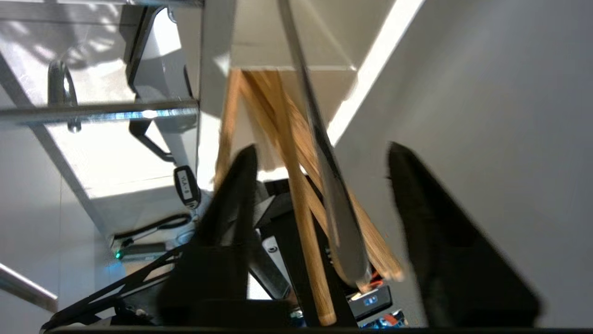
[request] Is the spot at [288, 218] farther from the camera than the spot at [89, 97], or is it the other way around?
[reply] the spot at [89, 97]
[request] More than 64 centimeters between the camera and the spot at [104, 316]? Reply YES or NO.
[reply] NO
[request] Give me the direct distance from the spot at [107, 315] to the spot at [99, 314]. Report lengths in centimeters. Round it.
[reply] 1 centimeter
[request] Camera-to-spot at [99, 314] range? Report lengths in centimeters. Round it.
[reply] 39 centimeters
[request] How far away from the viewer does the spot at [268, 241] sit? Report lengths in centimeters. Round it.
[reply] 37 centimeters
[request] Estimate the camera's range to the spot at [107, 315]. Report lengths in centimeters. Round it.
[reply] 39 centimeters
